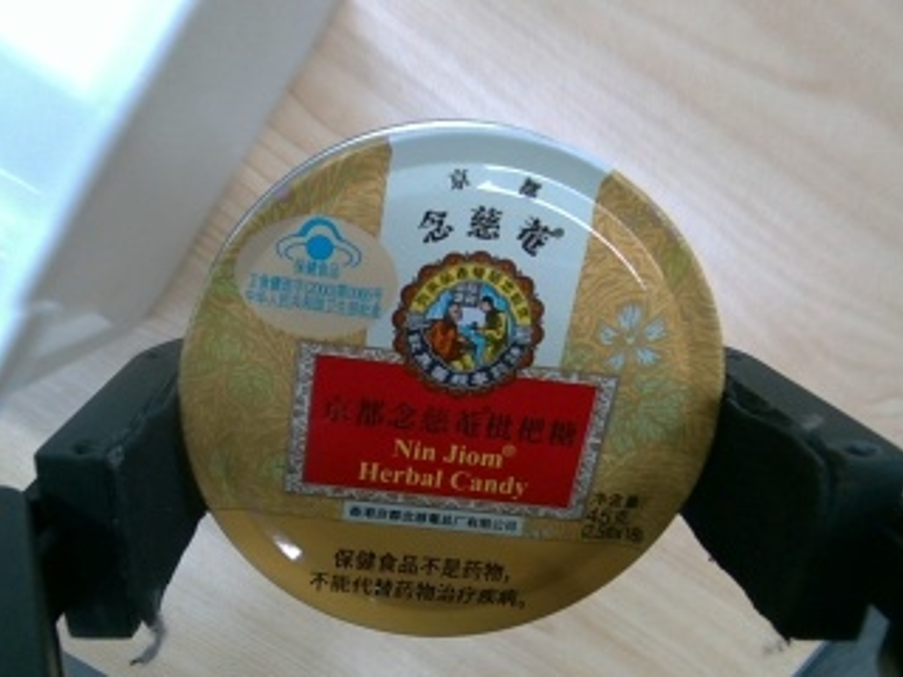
1. What's the grasp width for the round gold candy tin near (450, 373)? Report lengths in inches. Round it.
3 in.
2. What's the depth of the red label near (402, 438) in this frame? Report lengths in inches. Round it.
3 in.
3. What distance separates the round gold candy tin near (450, 373) from the camera? Report lengths in inches. Round it.
3 in.
